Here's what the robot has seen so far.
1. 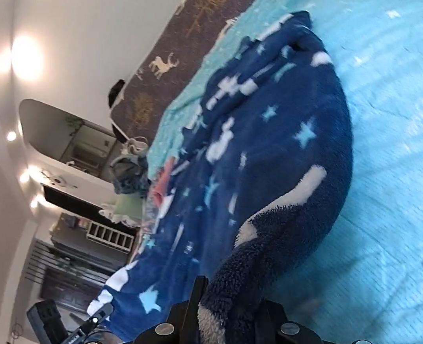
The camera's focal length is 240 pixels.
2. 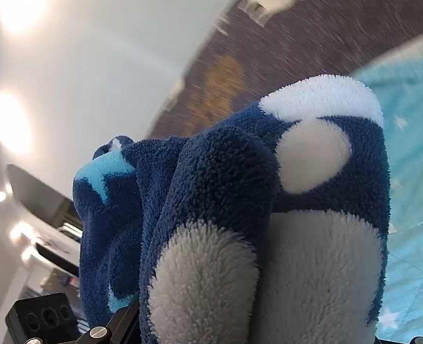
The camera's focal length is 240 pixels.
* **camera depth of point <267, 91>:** 64.0 centimetres
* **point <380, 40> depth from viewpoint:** 38.7 centimetres
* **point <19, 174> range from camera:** 227.4 centimetres
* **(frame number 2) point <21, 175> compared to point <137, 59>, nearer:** Point <137, 59>
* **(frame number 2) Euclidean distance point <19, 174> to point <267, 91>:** 293.8 centimetres
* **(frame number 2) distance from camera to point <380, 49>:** 39.1 centimetres
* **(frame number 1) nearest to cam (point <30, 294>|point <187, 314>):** Point <187, 314>
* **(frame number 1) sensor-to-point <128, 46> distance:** 148.8 centimetres
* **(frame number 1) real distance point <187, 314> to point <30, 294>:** 529.0 centimetres
